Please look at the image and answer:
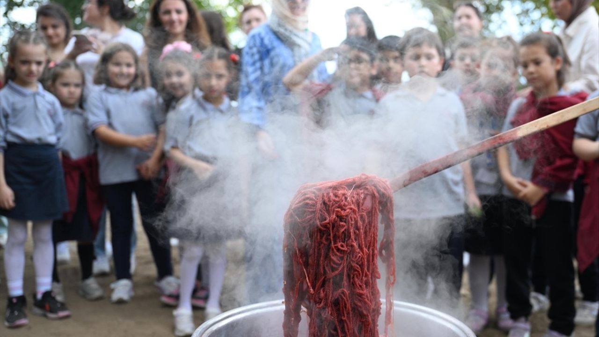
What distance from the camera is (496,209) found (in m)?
4.01

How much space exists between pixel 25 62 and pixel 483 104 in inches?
135

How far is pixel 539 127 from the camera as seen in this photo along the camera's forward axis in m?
1.90

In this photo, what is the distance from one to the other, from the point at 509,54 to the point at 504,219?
123 centimetres

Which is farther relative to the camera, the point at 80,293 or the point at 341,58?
the point at 80,293

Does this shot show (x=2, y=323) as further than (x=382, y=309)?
Yes

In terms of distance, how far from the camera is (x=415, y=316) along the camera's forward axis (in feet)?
6.97

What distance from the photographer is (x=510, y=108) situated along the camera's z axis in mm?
3943

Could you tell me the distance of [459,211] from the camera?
3615 mm

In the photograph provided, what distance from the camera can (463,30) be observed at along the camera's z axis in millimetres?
4391

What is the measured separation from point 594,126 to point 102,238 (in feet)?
14.1

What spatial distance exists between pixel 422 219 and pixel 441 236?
27cm

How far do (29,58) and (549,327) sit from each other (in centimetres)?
424

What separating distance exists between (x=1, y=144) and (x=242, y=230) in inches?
73.8

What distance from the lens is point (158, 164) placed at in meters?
4.25

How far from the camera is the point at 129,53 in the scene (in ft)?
14.4

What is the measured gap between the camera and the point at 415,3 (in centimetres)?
336

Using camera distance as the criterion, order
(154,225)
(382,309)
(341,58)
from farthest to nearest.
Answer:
1. (154,225)
2. (341,58)
3. (382,309)

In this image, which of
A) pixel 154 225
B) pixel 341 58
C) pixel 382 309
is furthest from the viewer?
pixel 154 225

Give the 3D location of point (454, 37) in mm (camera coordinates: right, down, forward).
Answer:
(1249, -1053, 4215)

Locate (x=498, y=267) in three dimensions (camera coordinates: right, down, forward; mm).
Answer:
(1557, 776, 4105)

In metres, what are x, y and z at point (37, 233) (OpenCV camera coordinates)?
(-2.01, 0.50, 4.03)
